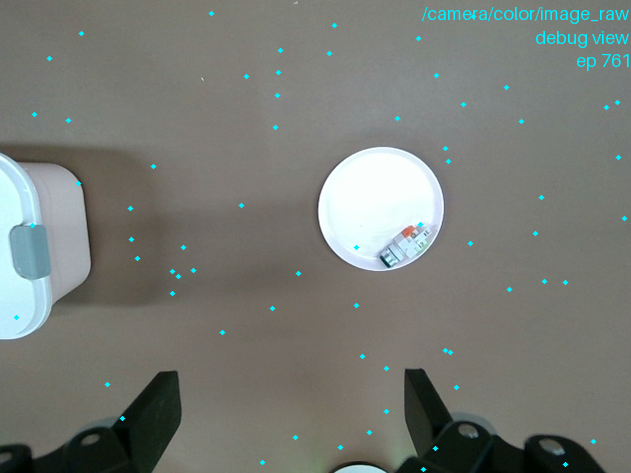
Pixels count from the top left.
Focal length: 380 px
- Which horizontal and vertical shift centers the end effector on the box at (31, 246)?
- 12.7 inches to the left and 0.7 inches up
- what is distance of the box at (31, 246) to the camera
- approx. 17.5 inches
